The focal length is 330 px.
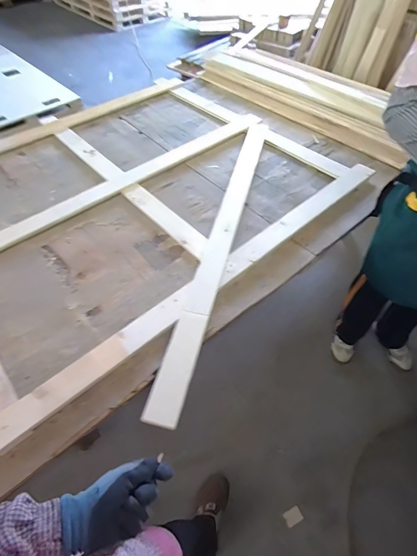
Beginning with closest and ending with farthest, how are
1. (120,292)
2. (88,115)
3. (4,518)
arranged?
(4,518) → (120,292) → (88,115)

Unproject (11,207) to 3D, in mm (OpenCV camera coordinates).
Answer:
(-696, -248, 1148)

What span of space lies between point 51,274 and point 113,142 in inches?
31.09

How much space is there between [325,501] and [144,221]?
3.640ft

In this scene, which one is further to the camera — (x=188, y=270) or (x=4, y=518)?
(x=188, y=270)

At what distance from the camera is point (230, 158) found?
4.313ft

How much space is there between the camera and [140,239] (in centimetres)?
104.8

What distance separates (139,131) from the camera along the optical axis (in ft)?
4.83

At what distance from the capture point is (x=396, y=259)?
98.8 cm

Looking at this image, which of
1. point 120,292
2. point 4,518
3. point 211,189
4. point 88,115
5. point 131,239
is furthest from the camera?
point 88,115

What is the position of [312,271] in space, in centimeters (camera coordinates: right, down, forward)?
(46.4, -3.0, 145.2)

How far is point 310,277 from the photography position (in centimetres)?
145.9

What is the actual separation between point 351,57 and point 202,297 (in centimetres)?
207.6

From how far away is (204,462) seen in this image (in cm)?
128.3

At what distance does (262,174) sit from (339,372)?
0.89 metres

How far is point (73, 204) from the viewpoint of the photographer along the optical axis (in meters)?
1.10

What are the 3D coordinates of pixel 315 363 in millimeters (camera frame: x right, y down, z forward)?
(467, 372, 1423)

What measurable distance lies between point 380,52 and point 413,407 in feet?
6.51

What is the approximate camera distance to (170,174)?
1.25 meters

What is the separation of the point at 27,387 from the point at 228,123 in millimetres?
1250

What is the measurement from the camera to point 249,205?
1.12m

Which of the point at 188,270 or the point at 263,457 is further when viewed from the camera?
the point at 263,457

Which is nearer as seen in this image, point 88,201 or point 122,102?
point 88,201
